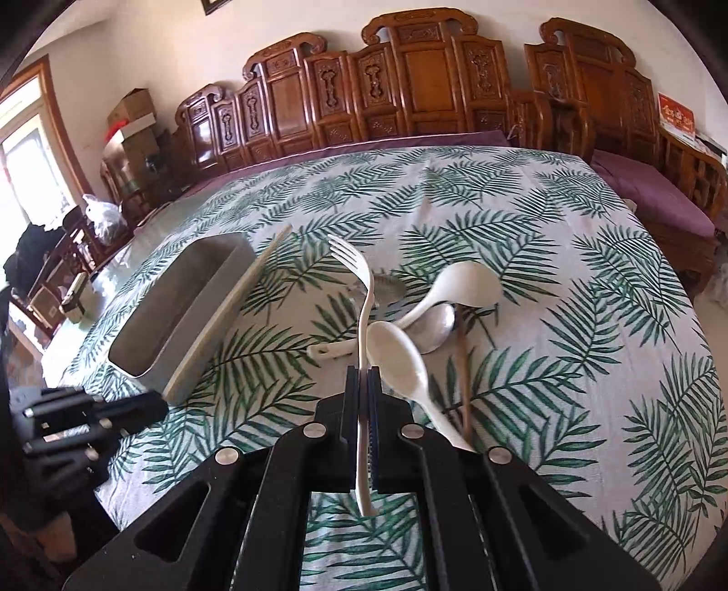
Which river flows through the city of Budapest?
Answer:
The Danube flows through Budapest.
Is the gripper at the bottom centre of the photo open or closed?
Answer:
It is closed, with its fingers pinched around a utensil.
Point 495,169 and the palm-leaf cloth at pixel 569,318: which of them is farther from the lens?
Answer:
Point 495,169
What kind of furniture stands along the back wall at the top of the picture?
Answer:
It is carved wooden seating with tall, ornate backs.
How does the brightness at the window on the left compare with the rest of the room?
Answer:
The window is much brighter, looking washed out compared with the rest of the room.
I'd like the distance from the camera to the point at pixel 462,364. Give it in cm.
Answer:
19.0 cm
